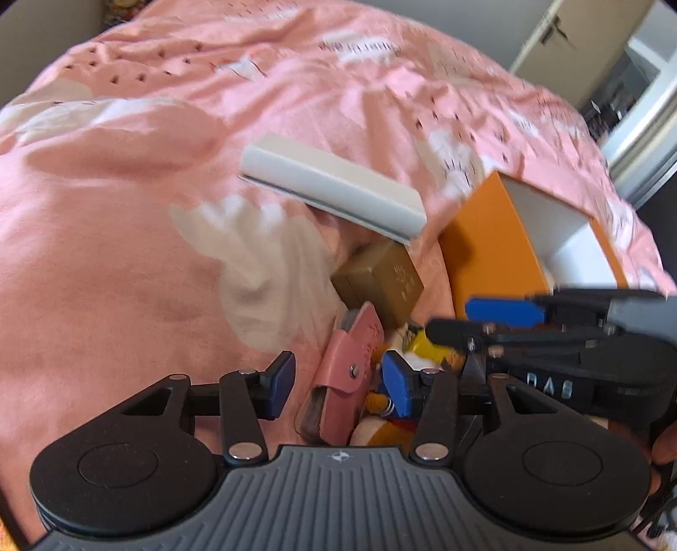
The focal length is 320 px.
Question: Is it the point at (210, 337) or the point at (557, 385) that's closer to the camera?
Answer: the point at (557, 385)

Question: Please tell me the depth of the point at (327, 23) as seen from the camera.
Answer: 519 mm

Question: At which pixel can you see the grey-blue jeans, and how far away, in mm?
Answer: no grey-blue jeans in view

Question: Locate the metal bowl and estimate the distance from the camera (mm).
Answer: not in this picture

